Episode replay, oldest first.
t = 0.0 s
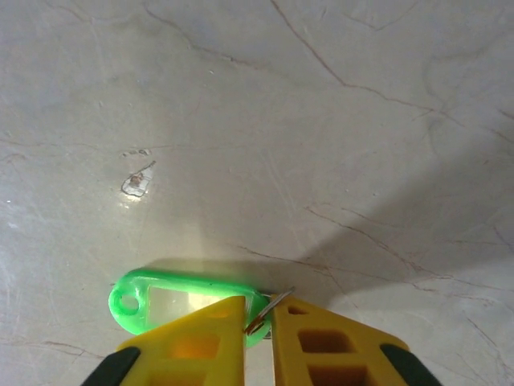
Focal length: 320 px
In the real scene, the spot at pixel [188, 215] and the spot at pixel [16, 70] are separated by 2 inches, point to point.
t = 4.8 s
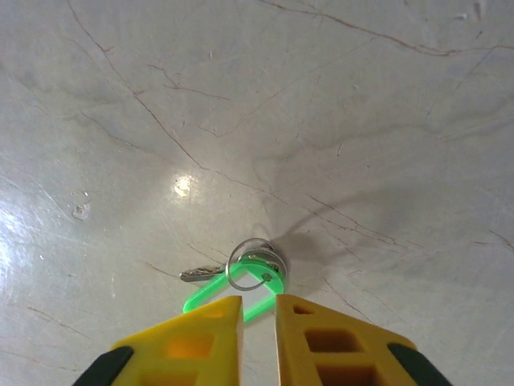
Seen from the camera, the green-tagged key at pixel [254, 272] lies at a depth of 4 inches.
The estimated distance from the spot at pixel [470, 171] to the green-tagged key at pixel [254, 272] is 3 inches.
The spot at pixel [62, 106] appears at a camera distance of 4 inches.
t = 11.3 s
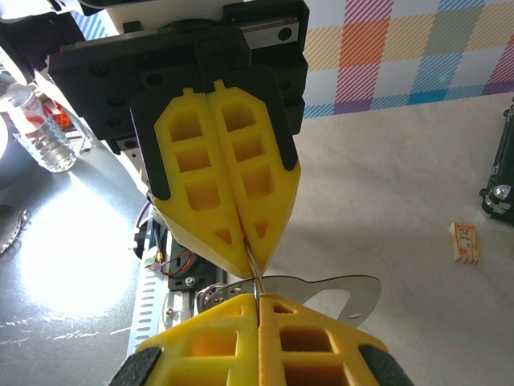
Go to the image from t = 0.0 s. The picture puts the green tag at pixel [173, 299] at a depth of 4 inches.
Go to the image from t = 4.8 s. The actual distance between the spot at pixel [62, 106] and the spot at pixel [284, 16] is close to 3 inches.
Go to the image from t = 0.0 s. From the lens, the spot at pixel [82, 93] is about 3 inches away.
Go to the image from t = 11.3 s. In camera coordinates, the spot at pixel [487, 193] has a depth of 19 inches.
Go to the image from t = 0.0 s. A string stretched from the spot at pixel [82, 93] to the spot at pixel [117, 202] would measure 1 inch.
